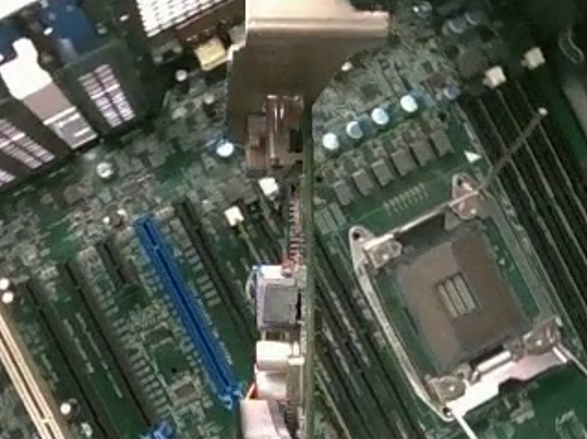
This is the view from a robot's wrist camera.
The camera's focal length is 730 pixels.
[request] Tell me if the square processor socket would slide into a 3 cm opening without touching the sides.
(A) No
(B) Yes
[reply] A
